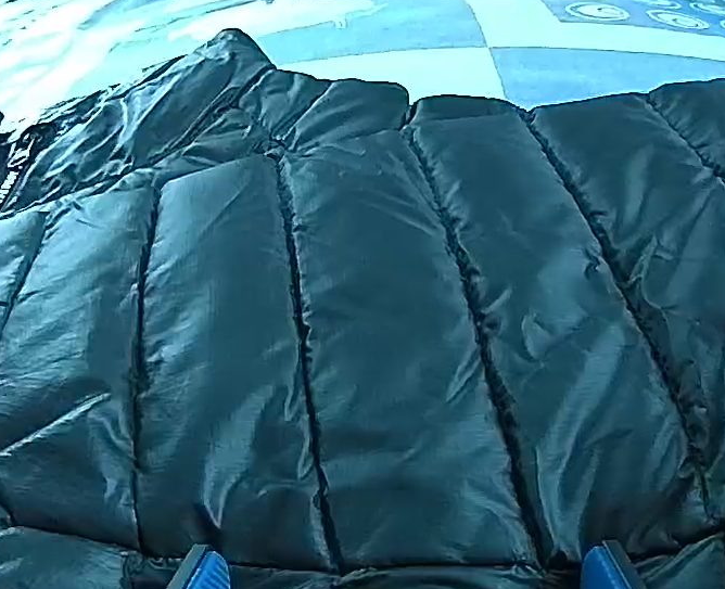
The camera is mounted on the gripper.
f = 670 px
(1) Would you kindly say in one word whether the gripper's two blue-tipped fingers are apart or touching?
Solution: Apart
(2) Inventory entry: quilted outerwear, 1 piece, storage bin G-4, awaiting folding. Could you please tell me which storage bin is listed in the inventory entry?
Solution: Bin G-4
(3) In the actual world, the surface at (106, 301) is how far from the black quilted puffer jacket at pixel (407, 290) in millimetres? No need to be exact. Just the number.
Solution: 77
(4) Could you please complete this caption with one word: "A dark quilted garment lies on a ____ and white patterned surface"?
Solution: Blue
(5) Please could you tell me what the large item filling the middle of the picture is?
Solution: A dark puffer jacket
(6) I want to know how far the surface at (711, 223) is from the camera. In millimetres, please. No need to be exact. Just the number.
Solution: 145
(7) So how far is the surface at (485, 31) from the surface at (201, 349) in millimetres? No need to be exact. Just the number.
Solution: 288
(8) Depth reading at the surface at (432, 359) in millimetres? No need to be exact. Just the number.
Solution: 134
